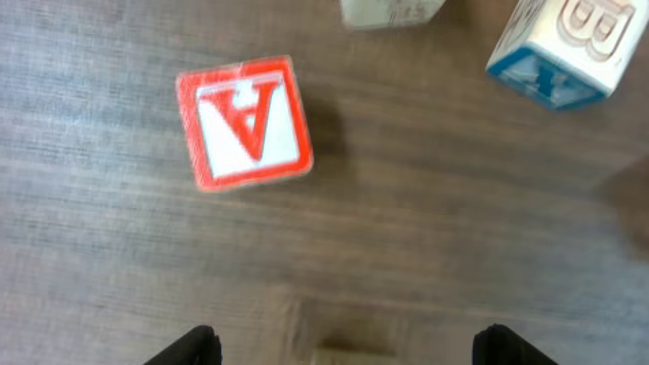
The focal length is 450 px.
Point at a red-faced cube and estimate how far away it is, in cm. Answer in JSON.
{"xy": [242, 115], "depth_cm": 11.3}
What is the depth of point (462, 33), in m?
0.15
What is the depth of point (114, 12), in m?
0.14
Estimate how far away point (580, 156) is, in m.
0.15
